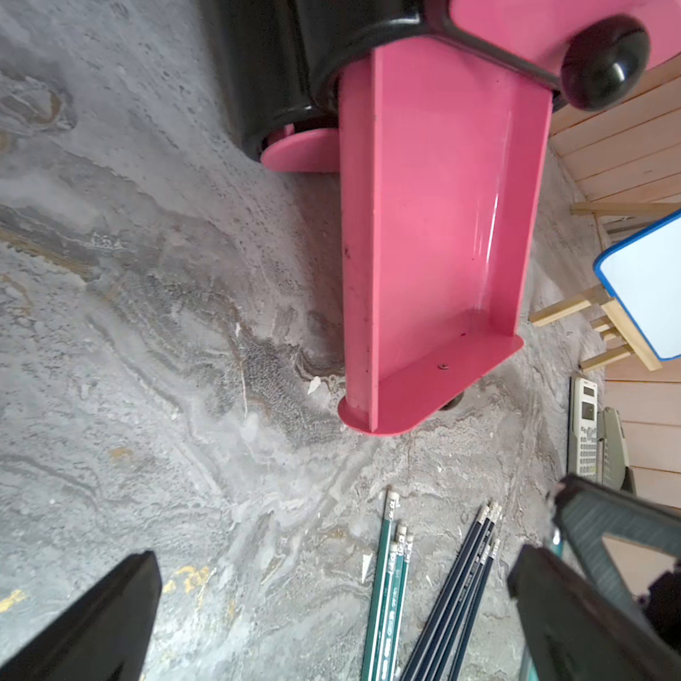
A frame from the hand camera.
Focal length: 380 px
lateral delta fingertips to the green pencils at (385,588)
Right by 0.035 metres
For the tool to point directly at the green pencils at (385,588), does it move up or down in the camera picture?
Down
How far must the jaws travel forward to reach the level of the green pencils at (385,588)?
0.112 metres
